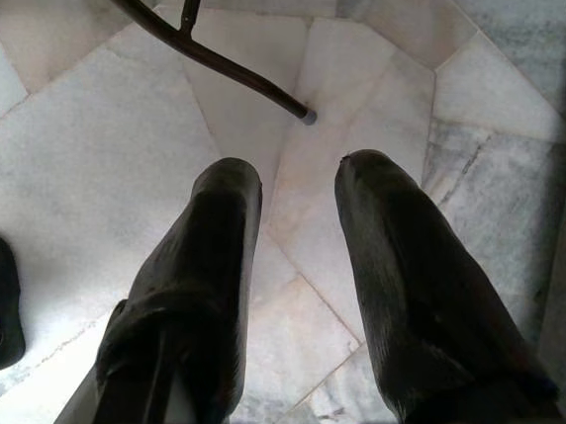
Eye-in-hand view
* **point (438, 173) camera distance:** 681 mm
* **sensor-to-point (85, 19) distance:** 601 mm
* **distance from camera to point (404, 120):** 671 mm
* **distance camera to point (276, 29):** 641 mm
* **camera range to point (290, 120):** 647 mm
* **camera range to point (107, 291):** 614 mm
